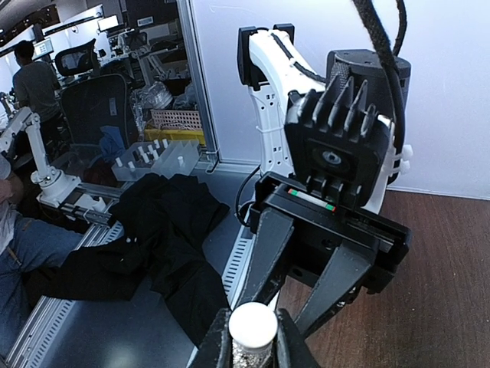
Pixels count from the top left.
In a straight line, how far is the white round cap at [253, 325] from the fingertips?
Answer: 1.9 cm
